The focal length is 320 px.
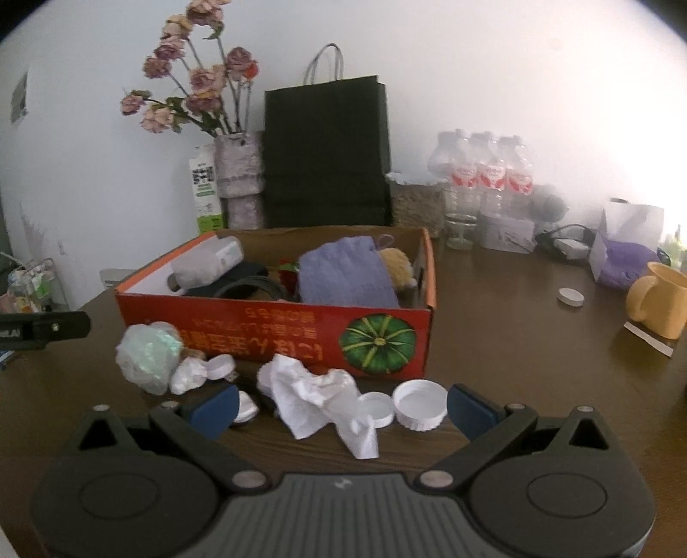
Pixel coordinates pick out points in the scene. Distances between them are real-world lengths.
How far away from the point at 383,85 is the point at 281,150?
25.9cm

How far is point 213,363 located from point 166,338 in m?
0.05

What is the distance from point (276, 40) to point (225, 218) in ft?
1.58

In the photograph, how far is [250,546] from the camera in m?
0.04

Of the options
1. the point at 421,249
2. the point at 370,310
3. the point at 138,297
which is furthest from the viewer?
the point at 421,249

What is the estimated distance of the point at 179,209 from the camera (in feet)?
2.83

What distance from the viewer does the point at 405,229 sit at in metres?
0.42

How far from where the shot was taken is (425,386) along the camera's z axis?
0.776 feet

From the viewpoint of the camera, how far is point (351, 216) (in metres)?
0.62

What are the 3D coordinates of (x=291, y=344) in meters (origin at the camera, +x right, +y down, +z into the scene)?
(-0.044, 0.030, 0.265)

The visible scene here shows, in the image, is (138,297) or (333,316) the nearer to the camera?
(333,316)

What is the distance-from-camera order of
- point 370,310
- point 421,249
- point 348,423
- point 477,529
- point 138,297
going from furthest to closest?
1. point 421,249
2. point 138,297
3. point 370,310
4. point 348,423
5. point 477,529

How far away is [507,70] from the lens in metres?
0.47

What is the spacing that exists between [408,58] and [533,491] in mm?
758

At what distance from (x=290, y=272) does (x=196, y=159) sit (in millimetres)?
528

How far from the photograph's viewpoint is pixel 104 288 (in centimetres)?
115.2

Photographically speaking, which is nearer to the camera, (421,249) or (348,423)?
(348,423)

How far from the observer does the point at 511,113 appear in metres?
0.52

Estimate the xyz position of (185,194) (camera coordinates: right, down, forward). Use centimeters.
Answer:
(-47.7, -34.6, 83.1)

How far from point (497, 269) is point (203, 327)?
433 millimetres

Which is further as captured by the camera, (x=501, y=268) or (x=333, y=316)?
(x=501, y=268)

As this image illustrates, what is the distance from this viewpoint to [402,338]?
23.9 cm

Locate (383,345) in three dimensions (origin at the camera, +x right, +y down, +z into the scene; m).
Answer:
(0.030, 0.028, 0.246)
